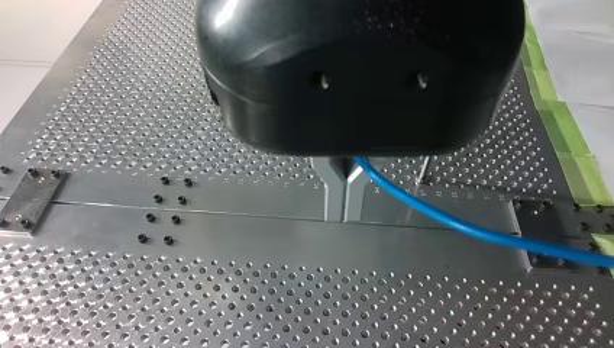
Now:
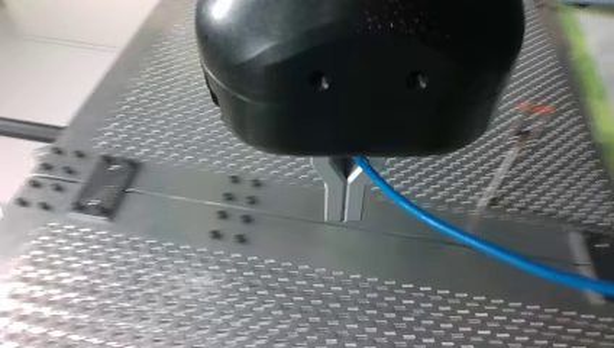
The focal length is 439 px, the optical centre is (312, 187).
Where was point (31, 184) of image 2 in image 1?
out of view
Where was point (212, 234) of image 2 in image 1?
[140, 238]
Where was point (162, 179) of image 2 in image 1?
[90, 187]
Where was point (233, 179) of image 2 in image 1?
[164, 180]
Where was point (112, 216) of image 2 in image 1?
[36, 230]
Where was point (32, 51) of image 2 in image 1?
out of view
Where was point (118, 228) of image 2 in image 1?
[42, 241]
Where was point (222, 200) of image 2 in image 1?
[151, 203]
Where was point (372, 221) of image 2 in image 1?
[307, 210]
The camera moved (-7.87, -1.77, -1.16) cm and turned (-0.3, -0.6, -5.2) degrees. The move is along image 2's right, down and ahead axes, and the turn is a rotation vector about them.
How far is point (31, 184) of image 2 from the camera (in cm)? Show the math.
Match in image 1: out of view, so can't triangulate
Depth by eye ≈ 55.6 cm
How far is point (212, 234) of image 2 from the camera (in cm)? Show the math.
Match in image 1: (140, 238)
Lens distortion: small
Without the rotation = (140, 238) rotated by (0.3, 0.6, 5.2) degrees = (142, 220)
Parallax in x = 142 - 212 = -70 px
Pixels from centre = 142 - 312 = -170 px
Depth = (focal length × move right - pixels from centre × move ahead) / parallax = (439 × (-7.87) - (-170) × (-1.16)) / (-70) = (-3454.93 - 197.2) / (-70) = -3652.13 / (-70) = 52.2 cm
